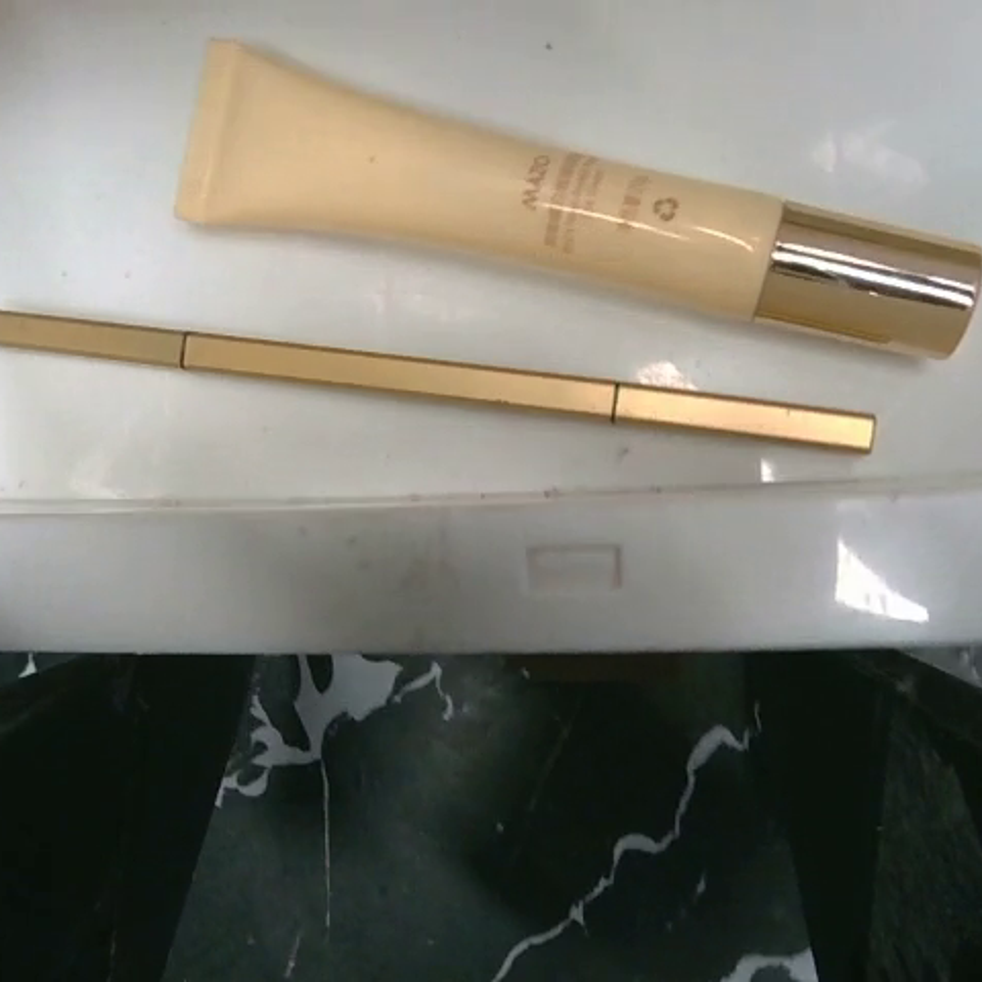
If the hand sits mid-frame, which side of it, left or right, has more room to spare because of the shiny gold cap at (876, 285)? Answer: left
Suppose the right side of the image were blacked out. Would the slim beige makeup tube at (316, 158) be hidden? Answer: no
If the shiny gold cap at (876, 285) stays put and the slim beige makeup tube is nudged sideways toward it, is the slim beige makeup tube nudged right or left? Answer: right
